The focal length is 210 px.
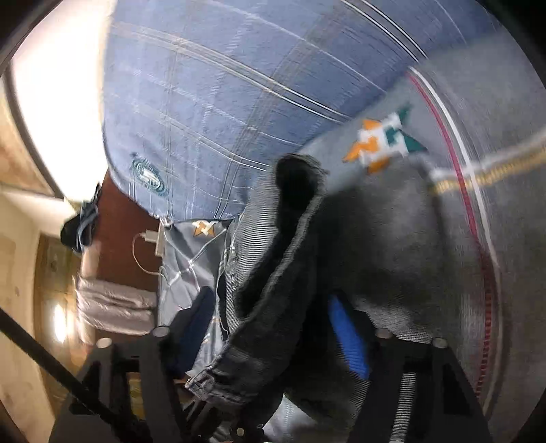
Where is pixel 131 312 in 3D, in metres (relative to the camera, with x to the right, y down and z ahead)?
(-0.571, 0.325, 0.669)

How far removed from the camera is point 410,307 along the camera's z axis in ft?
0.369

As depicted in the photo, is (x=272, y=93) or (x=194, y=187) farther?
(x=194, y=187)

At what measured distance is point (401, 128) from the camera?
0.152m

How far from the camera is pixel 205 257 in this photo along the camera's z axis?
57.5 cm

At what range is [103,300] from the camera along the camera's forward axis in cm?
61.5

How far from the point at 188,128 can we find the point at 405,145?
336mm

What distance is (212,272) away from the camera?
562mm

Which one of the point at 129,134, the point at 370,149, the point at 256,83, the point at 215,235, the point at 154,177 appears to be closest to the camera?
the point at 370,149

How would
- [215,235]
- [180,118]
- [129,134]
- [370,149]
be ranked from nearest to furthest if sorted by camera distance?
[370,149] < [180,118] < [129,134] < [215,235]

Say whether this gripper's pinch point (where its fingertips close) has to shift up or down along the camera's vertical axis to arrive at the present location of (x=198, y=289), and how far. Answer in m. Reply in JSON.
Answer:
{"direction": "down", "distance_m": 0.126}

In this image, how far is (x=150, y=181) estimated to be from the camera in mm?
516

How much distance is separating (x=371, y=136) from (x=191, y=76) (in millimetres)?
259

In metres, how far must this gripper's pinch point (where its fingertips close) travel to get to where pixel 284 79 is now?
0.242

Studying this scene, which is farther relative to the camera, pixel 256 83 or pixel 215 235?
pixel 215 235

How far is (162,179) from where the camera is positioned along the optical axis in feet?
1.601

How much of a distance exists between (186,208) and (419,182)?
0.575 meters

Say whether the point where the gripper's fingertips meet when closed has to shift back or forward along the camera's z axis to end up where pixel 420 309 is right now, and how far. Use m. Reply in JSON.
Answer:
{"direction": "back", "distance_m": 0.023}

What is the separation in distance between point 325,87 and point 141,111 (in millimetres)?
340

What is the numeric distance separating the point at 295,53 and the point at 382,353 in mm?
276

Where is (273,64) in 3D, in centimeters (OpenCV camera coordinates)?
(0.2, -20.3, 19.5)

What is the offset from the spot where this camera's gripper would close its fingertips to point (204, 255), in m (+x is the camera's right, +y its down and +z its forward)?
(-0.192, 0.028, 0.448)

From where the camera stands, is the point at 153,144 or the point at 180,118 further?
the point at 153,144

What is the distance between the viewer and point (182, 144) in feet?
1.182

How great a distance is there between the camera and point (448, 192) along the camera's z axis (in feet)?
0.358

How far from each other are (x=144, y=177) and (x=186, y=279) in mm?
328

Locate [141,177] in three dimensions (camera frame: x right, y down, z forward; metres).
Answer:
(-0.381, -0.160, 0.512)
